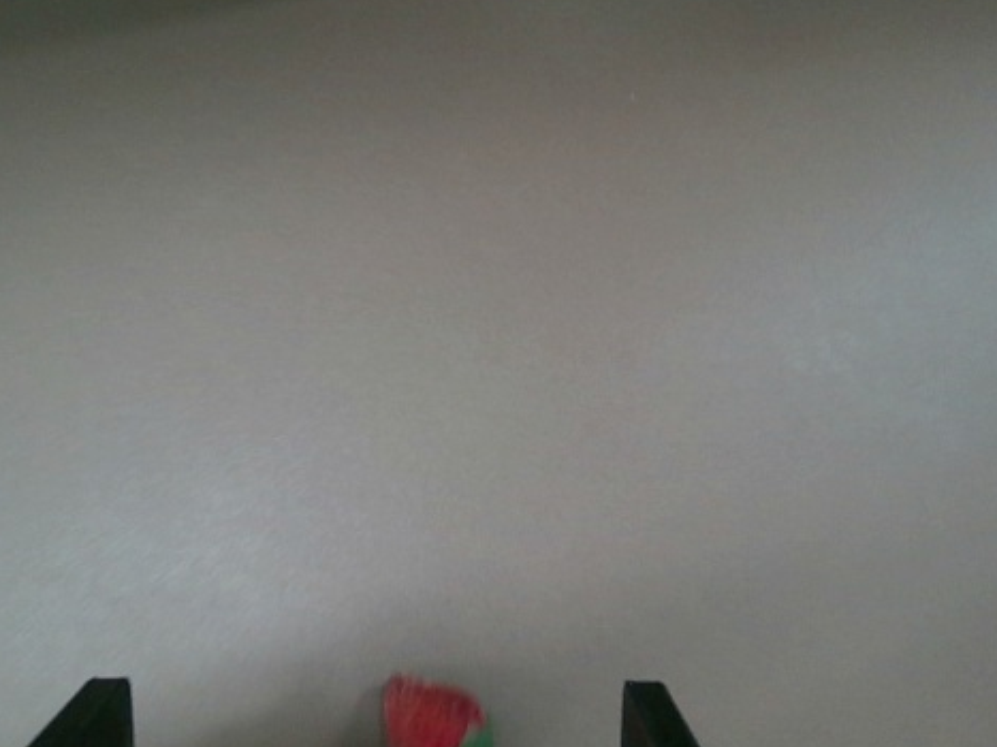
Relative to the jaws and in their own frame, the strawberry at 436,728 is 1.2 centimetres right, 4.5 centimetres down and 7.4 centimetres forward.
